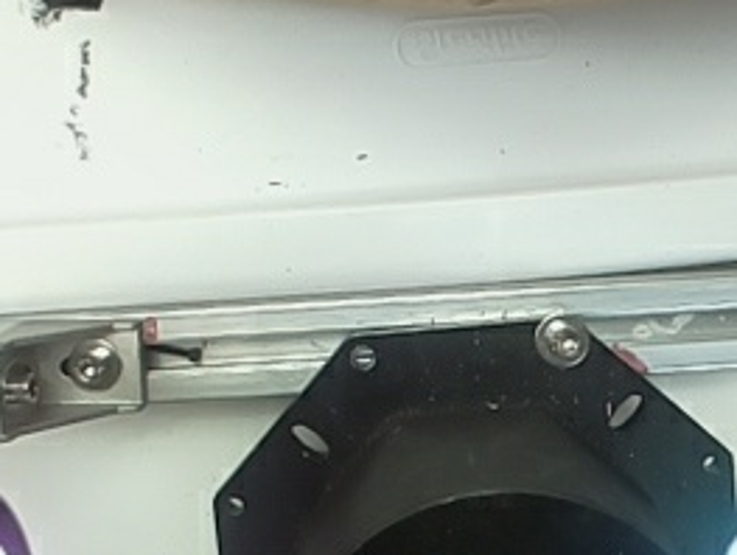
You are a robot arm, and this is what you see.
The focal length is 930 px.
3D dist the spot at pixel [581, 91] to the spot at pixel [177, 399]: 6 inches
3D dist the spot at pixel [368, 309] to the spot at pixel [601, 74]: 4 inches
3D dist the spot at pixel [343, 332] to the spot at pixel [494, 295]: 2 inches
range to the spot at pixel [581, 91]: 11 inches
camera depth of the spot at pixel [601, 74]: 11 inches
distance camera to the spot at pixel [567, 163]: 11 inches
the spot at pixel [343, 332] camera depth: 11 inches
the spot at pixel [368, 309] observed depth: 11 inches
